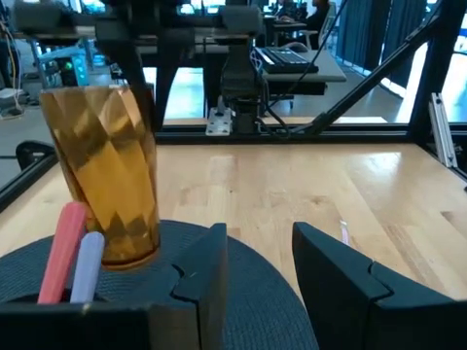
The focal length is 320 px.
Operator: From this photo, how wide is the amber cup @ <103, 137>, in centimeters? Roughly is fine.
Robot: 7 centimeters.
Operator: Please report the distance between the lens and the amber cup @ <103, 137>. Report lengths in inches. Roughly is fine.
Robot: 9 inches.
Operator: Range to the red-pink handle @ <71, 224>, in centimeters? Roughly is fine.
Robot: 24 centimeters.
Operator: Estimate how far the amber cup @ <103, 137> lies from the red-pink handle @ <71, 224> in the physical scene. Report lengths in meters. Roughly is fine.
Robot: 0.07 meters.
